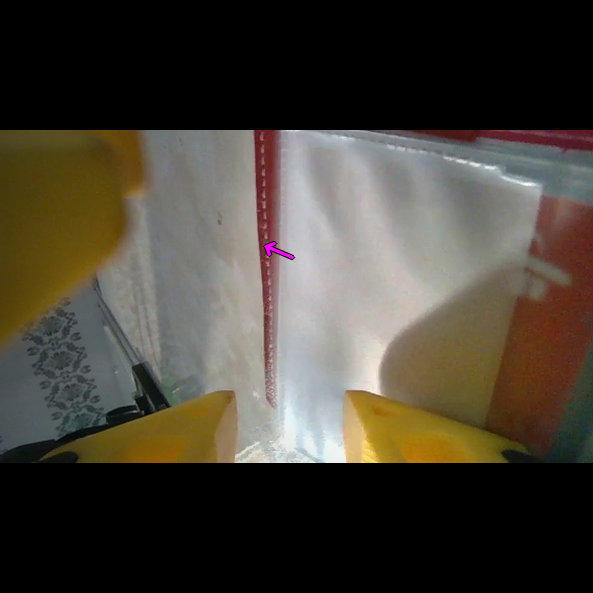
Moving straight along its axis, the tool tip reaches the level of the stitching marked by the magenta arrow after 5 cm.
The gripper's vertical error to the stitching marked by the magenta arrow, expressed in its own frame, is 2 cm up.
